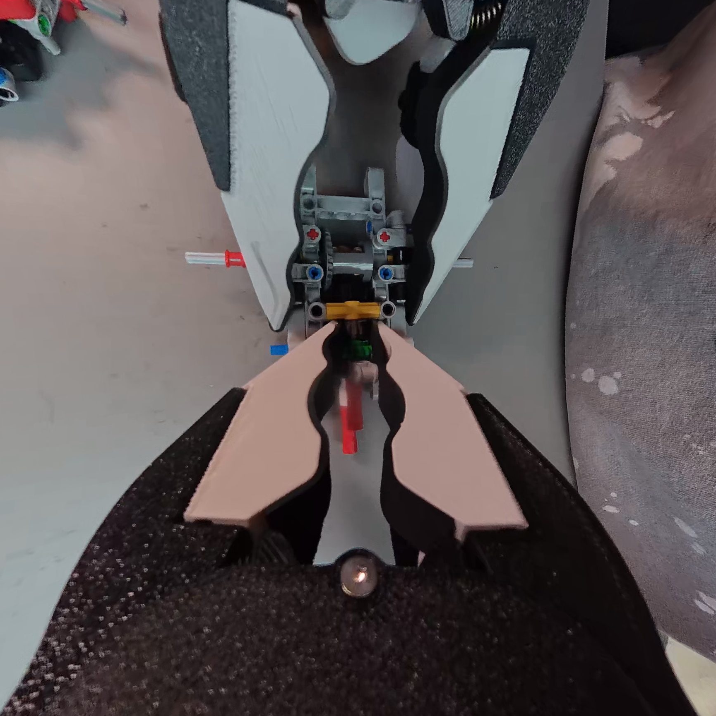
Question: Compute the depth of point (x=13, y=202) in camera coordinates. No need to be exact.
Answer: 14 cm.

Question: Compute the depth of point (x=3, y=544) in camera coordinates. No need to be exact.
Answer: 14 cm.

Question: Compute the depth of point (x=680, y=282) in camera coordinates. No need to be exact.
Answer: 14 cm.

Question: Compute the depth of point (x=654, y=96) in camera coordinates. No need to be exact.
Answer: 18 cm.

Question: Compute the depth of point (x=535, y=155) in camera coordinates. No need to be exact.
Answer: 19 cm.

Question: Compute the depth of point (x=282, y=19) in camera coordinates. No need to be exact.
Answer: 8 cm.

